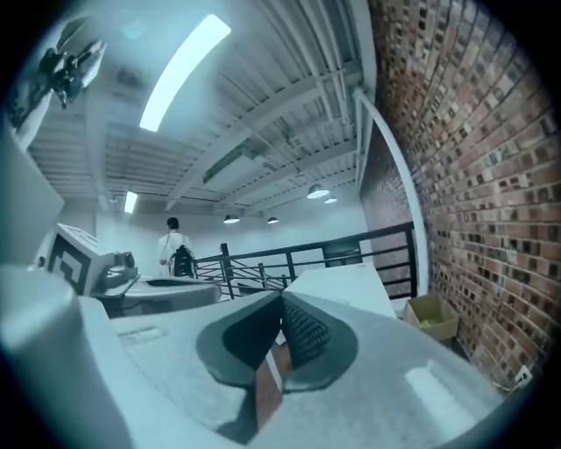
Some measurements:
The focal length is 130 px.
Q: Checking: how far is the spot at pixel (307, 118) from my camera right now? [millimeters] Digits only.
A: 1912
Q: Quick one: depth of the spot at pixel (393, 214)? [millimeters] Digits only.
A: 1860
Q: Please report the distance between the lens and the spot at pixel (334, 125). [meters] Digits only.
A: 2.099
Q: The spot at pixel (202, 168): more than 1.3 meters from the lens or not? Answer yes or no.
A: yes
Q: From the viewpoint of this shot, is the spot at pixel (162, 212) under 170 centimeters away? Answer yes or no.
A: no
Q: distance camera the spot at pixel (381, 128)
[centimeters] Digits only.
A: 93.8
